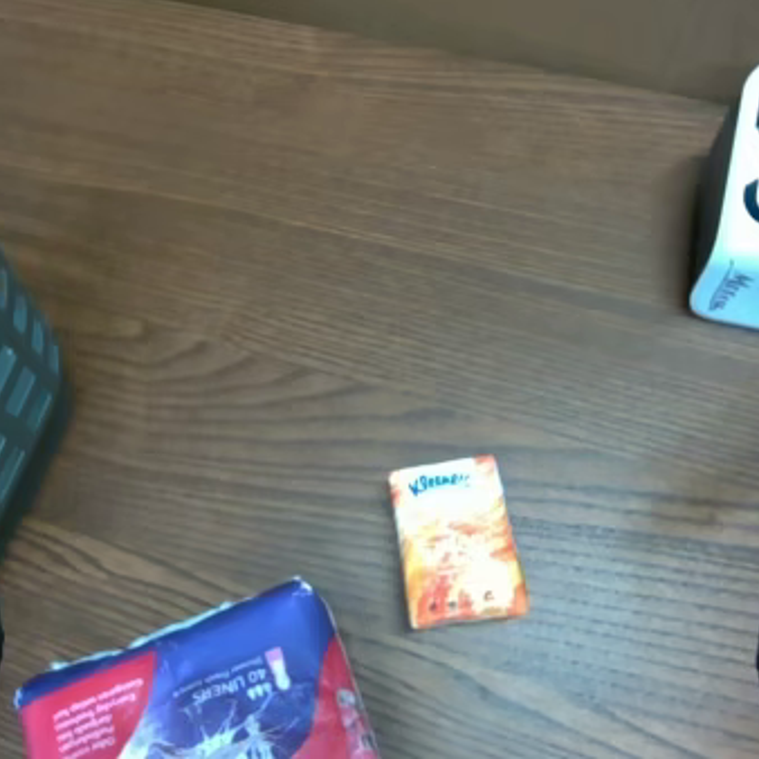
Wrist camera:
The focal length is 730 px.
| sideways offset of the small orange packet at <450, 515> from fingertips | 40 millimetres to the right |
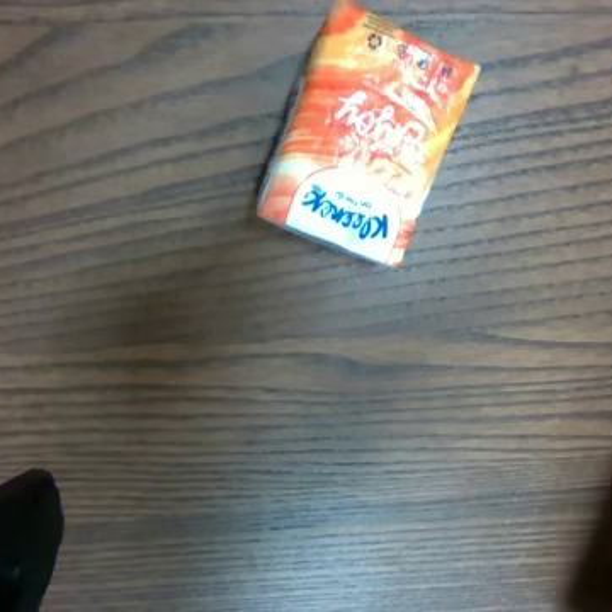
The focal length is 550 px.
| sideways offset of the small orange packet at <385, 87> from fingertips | 15 millimetres to the right |
